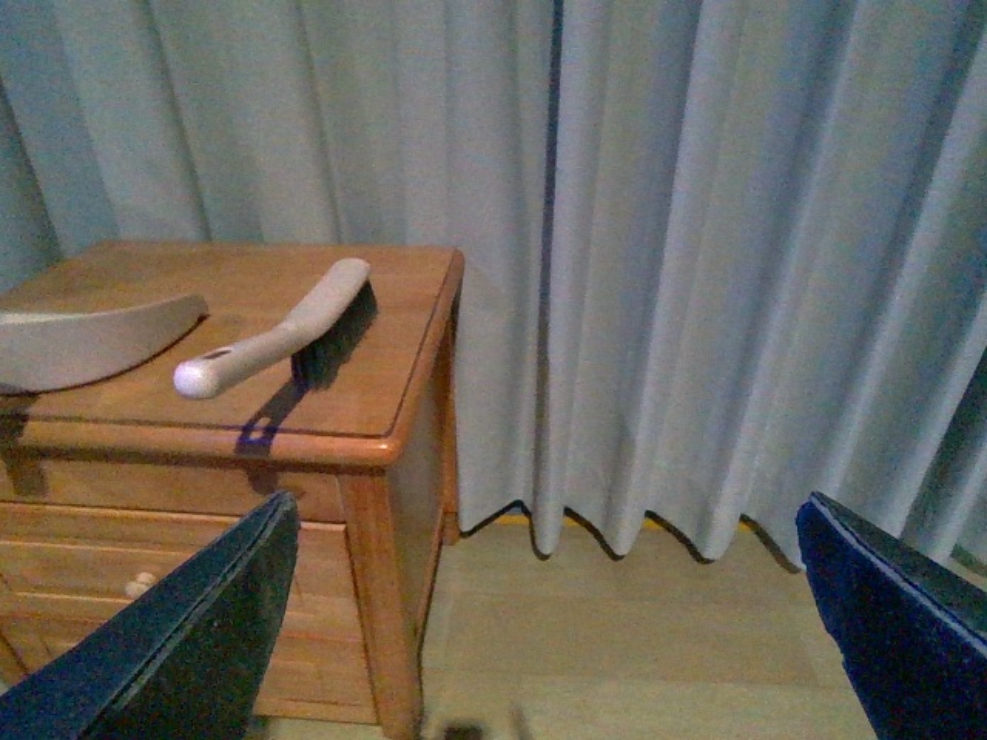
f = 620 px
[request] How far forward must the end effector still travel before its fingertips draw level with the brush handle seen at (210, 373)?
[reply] 0.213 m
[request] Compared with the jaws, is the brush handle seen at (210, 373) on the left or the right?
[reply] left
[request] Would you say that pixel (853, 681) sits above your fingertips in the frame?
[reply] no
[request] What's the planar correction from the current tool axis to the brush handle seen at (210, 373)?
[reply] left: 0.162 m; down: 0.095 m
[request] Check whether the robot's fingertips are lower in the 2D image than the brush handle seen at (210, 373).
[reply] yes
